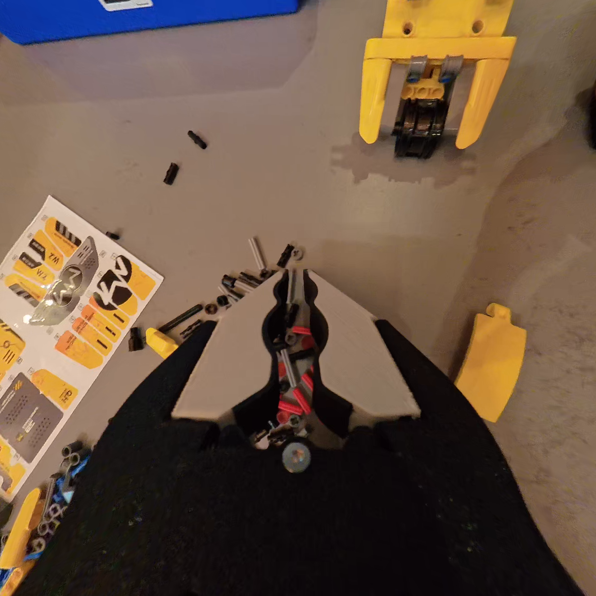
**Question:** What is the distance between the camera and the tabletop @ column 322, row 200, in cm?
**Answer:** 17 centimetres

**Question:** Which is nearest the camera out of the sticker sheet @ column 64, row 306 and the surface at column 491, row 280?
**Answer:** The surface at column 491, row 280

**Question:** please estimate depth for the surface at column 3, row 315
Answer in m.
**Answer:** 0.19 metres

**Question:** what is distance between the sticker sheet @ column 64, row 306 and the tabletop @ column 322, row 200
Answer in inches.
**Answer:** 8 inches

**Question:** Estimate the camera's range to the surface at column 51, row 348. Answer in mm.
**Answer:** 184 millimetres

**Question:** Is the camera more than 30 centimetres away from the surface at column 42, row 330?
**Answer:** No

